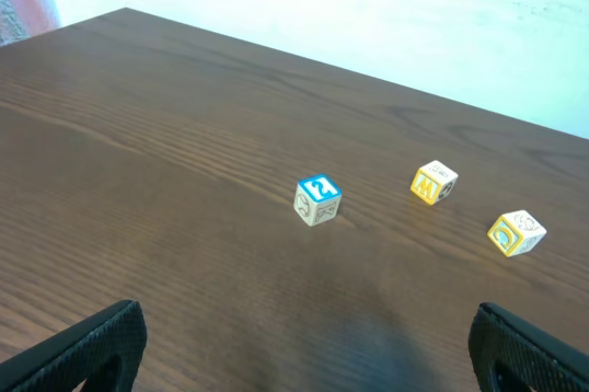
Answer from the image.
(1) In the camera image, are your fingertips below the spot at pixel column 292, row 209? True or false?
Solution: True
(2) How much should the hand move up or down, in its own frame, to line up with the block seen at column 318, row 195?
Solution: Down by 2.4 inches
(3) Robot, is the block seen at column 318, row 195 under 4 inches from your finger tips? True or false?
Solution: False
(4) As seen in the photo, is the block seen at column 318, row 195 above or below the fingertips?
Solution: Above
